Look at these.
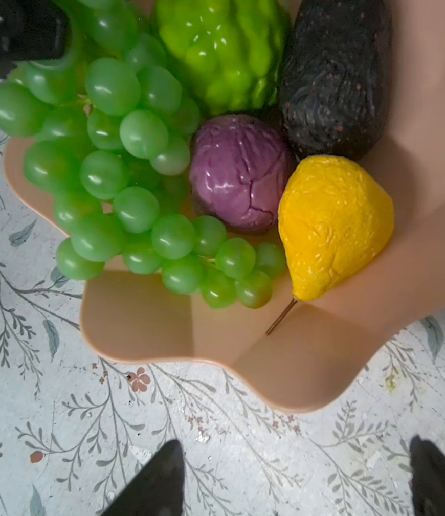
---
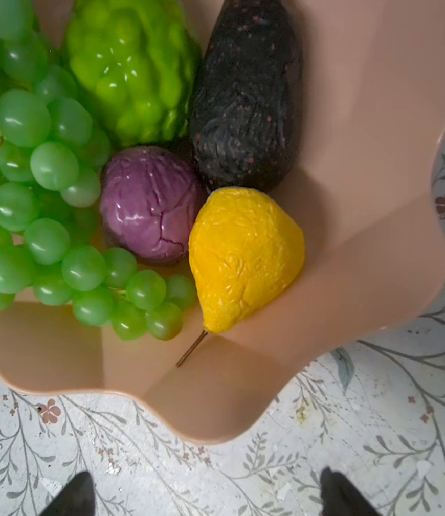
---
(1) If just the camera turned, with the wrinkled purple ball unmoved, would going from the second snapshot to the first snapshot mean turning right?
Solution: no
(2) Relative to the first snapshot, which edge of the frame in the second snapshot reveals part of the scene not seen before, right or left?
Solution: right
